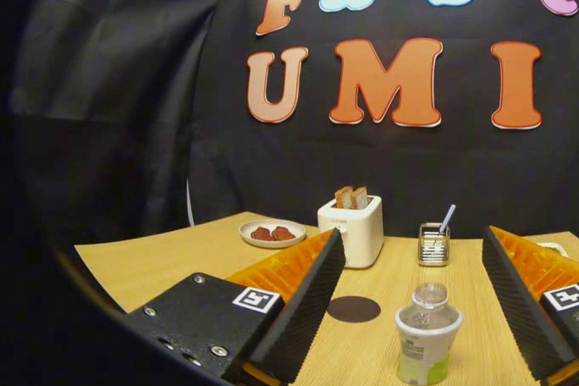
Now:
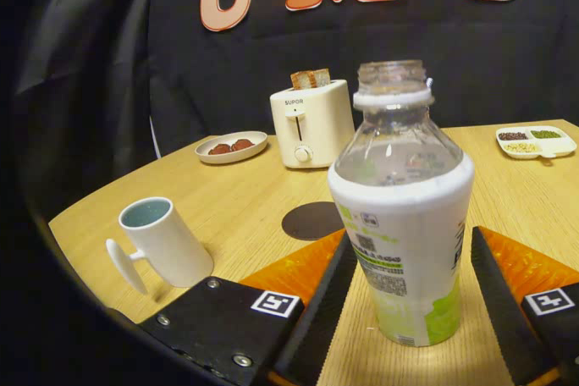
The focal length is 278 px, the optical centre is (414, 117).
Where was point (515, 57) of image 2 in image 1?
[531, 181]
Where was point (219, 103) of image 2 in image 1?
[258, 186]
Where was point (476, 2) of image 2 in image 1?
[502, 131]
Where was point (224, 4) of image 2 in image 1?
[272, 97]
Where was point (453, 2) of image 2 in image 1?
[481, 131]
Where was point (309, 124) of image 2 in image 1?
[350, 238]
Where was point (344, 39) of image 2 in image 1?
[381, 156]
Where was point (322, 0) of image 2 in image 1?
[363, 118]
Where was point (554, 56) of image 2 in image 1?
[568, 178]
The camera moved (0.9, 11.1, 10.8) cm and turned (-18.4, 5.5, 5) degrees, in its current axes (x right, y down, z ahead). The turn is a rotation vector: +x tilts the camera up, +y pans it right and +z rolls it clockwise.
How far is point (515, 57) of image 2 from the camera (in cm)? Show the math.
In image 1: (531, 181)
Lens distortion: too large to triangulate
Depth by eye ≈ 65.1 cm
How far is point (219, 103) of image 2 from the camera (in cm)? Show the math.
In image 1: (258, 186)
Lens distortion: too large to triangulate
Depth by eye ≈ 73.8 cm
